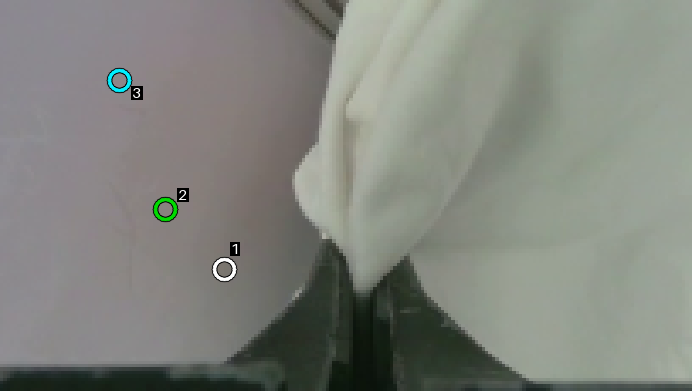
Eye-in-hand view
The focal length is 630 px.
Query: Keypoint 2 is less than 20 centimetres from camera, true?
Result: No
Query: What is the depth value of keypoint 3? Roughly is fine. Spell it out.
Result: Forty-one centimetres
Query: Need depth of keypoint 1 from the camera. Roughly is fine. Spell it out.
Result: Fifty-two centimetres
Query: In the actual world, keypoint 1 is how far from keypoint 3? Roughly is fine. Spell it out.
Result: Eighteen centimetres
